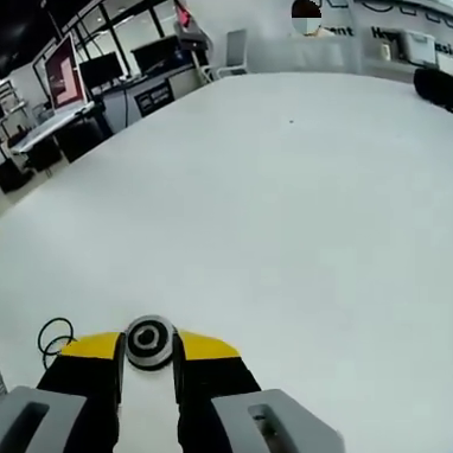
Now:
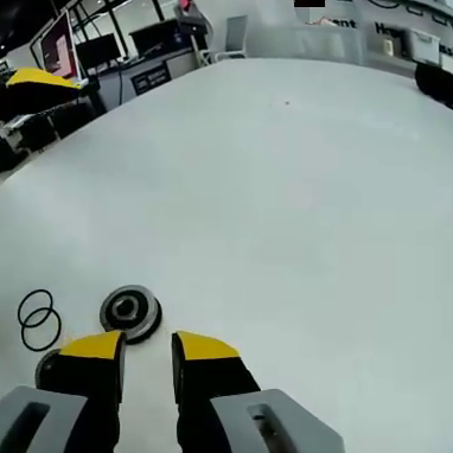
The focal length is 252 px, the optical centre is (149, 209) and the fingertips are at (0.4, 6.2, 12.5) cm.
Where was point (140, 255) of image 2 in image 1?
[150, 276]
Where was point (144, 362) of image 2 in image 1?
[163, 386]
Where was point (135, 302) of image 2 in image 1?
[156, 332]
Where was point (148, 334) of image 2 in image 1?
[167, 361]
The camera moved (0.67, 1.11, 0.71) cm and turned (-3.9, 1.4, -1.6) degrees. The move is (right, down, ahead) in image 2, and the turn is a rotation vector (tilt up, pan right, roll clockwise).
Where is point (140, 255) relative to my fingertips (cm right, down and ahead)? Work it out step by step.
Same point in image 1: (150, 276)
Lens distortion: small
With the camera's turn undone = (150, 276) rotated by (3.9, -1.4, 1.6) degrees = (142, 258)
Shift in y = 258 - 255 = 3 px, too small to triangulate
Depth ~ 22.4 cm
Right of the camera = (x - centre x) * depth / focal length = (140 - 149) * 22.4 / 252 = -0.8 cm
Down from the camera = (y - centre y) * depth / focal length = (255 - 209) * 22.4 / 252 = 4.1 cm
Offset = (right, down, depth) - fingertips = (-0.8, 4.1, 22.4) - (0.4, 6.2, 12.5) = (-1.2, -2.1, 9.9) cm
Between the fingers? no
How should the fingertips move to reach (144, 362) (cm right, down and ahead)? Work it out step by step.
Same point in image 1: (163, 386)
Lens distortion: too large to triangulate
Depth ~ 14.6 cm
Right of the camera ~ -0.4 cm
Down from the camera ~ 10.1 cm
Offset = (right, down, depth) - fingertips = (-0.4, 10.1, 14.6) - (0.4, 6.2, 12.5) = (-0.8, 3.9, 2.1) cm
Between the fingers? no
